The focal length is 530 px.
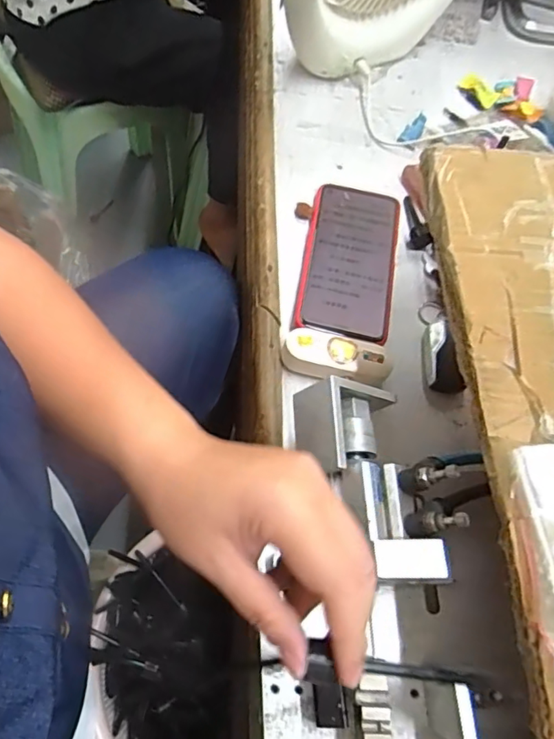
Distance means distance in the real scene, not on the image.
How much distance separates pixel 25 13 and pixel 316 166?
0.584 meters

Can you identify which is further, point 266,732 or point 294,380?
point 294,380

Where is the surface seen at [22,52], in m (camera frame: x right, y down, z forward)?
(-0.417, -0.498, 0.853)

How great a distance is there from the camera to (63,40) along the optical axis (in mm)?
815

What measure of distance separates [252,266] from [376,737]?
37.4 cm

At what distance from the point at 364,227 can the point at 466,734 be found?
39.9 centimetres

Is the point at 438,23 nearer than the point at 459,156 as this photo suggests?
No

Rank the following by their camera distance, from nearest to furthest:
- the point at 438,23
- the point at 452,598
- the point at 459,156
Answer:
the point at 452,598 < the point at 459,156 < the point at 438,23

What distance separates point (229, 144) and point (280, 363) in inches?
22.14

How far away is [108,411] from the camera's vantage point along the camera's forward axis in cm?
27.6

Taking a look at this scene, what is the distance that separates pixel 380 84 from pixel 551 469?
47.9cm

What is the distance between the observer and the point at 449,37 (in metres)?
0.679

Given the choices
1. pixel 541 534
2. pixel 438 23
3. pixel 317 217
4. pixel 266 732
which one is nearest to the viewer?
pixel 541 534

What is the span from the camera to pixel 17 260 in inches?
13.09

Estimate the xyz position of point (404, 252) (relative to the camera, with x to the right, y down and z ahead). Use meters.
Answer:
(0.107, -0.100, 0.533)

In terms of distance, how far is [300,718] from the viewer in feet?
1.008

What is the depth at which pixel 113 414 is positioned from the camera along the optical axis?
274mm

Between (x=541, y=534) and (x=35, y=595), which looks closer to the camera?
(x=35, y=595)

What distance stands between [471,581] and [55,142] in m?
1.007

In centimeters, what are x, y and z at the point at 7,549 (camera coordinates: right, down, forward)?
(-12.8, 8.6, 22.0)

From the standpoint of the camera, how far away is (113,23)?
2.663ft

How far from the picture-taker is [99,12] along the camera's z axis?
0.796m

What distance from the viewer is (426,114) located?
61.6 centimetres
